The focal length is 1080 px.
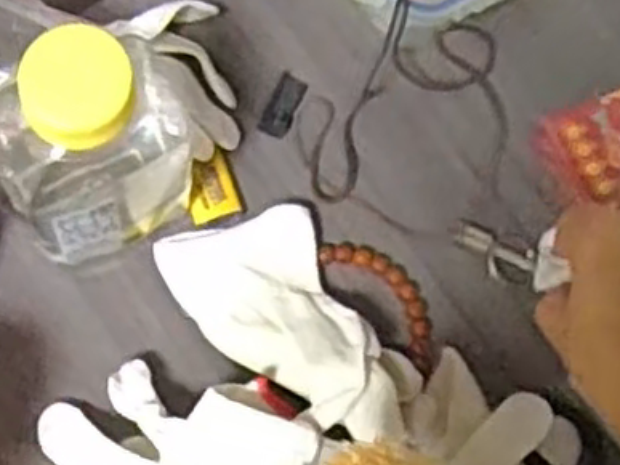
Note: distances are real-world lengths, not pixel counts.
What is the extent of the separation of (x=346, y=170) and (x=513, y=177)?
8.2 centimetres

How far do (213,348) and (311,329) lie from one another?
1.92 inches

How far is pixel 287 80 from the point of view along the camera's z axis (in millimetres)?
549

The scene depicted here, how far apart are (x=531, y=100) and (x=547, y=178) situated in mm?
42

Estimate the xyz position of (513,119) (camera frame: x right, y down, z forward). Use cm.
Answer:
(9.8, -5.5, 56.0)

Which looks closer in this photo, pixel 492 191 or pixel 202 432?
pixel 202 432

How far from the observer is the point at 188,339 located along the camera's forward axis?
0.500m

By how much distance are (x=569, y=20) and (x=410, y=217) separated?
0.127m

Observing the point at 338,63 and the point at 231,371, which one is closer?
the point at 231,371

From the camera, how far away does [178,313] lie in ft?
1.645

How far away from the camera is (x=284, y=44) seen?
1.814 feet

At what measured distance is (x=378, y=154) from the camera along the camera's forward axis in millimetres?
554

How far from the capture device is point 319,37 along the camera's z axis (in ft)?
1.822

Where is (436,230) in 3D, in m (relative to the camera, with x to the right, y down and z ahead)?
(0.060, -0.001, 0.544)

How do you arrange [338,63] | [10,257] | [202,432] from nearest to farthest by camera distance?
[202,432] < [10,257] < [338,63]

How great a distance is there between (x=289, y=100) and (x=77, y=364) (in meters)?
0.166

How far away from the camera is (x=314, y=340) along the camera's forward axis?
47.4 centimetres

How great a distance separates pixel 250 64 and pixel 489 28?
122 millimetres

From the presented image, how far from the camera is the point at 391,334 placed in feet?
1.707

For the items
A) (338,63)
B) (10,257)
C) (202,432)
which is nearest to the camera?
(202,432)

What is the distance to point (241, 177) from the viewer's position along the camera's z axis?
0.531 m

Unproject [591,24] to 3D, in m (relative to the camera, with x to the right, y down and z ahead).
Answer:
(0.136, -0.101, 0.569)
